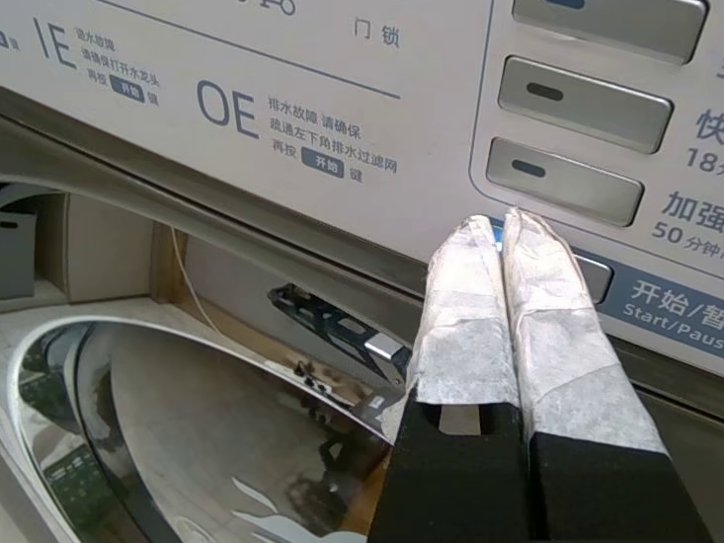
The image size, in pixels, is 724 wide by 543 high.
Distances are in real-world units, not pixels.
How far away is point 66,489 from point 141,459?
0.053m

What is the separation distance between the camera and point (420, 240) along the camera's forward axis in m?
0.144

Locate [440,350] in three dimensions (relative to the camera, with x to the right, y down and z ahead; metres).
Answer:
(0.012, 0.012, 0.093)

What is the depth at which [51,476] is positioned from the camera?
0.493 m

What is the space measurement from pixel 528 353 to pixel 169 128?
0.115m

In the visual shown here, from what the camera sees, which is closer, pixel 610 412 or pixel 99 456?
pixel 610 412

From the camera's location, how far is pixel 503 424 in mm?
80

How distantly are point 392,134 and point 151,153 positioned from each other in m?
0.081

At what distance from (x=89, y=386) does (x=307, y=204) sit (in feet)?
1.195

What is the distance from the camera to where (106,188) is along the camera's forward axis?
0.209m

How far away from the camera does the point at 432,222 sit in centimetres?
13.9

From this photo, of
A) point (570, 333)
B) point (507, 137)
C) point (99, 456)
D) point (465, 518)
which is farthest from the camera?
point (99, 456)

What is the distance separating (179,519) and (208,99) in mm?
468

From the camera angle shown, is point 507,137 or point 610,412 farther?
point 507,137

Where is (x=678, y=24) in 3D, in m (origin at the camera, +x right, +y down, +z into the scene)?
(0.047, -0.037, 0.088)

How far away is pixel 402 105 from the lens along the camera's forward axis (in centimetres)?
12.3

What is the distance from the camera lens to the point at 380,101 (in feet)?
0.413

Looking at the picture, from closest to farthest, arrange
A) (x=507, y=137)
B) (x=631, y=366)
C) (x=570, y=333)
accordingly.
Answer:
(x=570, y=333) < (x=507, y=137) < (x=631, y=366)

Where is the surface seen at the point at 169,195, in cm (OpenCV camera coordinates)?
(-5.5, -2.2, 19.3)

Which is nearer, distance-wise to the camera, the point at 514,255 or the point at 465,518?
the point at 465,518

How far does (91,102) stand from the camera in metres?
0.179

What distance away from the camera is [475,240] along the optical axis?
0.120 metres

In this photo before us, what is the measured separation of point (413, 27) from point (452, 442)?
0.073 metres
